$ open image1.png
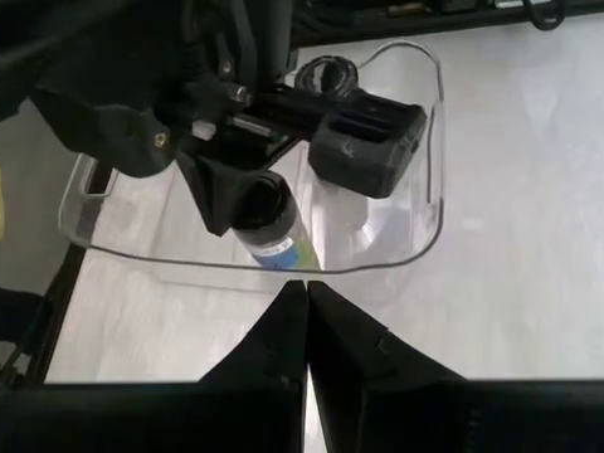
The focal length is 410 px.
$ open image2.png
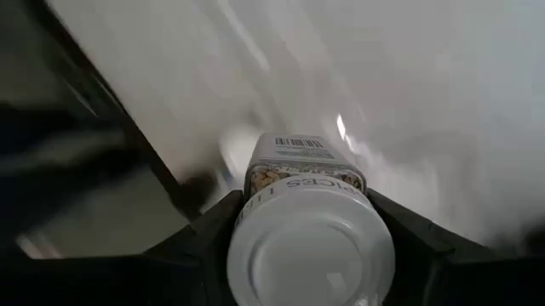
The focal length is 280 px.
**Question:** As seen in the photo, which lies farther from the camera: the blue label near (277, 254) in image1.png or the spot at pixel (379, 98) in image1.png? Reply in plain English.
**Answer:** That's the blue label near (277, 254) in image1.png.

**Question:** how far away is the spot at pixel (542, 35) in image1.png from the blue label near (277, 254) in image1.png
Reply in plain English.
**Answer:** The distance is about 13.8 inches.

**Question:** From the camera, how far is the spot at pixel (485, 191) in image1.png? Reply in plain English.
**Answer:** That's 13.7 inches.

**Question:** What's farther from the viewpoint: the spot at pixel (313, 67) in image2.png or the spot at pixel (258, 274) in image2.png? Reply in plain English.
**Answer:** The spot at pixel (313, 67) in image2.png is further.

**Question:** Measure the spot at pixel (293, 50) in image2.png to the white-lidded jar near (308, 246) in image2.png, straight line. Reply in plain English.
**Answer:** Roughly 10.8 inches.

